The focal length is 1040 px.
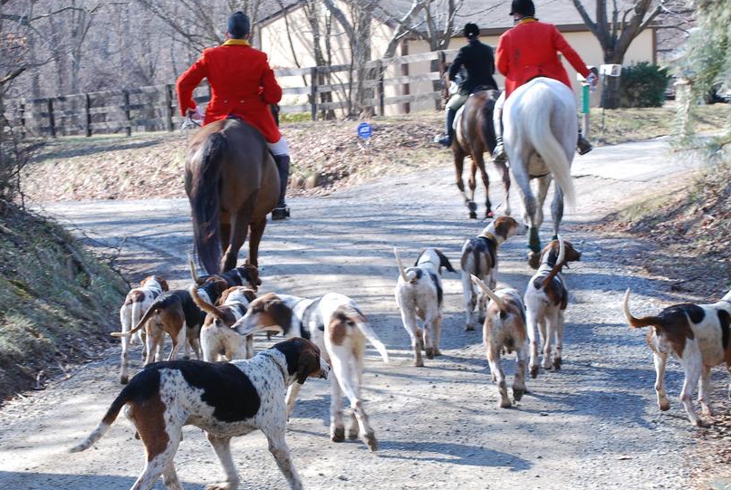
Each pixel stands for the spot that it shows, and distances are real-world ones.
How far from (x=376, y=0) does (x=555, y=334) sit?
73.3 feet

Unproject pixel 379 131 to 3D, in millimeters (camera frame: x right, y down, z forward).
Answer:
(330, -2749, 25413)

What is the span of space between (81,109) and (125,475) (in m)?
33.6

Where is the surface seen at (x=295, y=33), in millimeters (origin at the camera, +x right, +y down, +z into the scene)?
(-2498, -7588, 37486)

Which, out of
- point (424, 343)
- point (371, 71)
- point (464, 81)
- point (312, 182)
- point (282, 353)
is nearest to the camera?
point (282, 353)

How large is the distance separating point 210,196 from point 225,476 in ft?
13.3

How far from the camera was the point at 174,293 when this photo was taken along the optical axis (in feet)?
28.3

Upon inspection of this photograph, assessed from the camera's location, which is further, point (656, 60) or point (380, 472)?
point (656, 60)

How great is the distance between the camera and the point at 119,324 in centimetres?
1128

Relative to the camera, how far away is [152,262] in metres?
14.7

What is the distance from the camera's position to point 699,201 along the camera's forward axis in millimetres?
14171

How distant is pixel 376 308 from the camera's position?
35.6ft

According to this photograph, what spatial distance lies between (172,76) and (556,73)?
48.3 meters

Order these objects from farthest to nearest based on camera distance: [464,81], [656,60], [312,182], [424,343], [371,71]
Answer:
[656,60] → [371,71] → [312,182] → [464,81] → [424,343]

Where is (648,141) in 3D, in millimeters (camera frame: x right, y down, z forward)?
(6356, -2322, 23572)

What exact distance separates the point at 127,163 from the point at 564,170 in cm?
1914

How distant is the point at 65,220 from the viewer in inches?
740

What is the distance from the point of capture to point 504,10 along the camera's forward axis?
39865 millimetres

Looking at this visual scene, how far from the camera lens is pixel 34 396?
860cm

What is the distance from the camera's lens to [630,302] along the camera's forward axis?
10.2 m

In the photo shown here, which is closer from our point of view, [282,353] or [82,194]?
[282,353]

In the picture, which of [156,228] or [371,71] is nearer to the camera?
[156,228]

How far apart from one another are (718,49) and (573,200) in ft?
17.2
